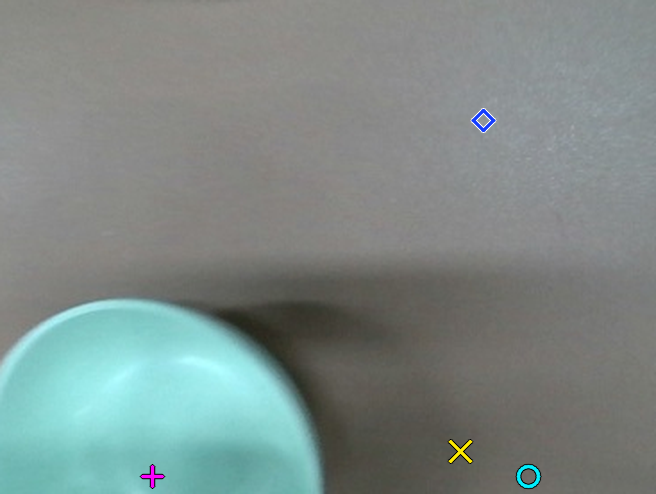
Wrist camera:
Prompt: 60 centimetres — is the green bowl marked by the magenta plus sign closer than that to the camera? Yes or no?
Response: yes

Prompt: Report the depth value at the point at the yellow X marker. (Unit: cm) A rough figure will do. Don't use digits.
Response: twenty-six centimetres

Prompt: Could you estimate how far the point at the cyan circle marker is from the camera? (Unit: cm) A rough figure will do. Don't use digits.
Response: twenty-six centimetres

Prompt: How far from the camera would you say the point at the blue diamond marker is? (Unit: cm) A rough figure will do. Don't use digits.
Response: twenty-five centimetres

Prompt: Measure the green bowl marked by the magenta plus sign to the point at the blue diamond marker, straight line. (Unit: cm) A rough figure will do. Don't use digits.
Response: nineteen centimetres

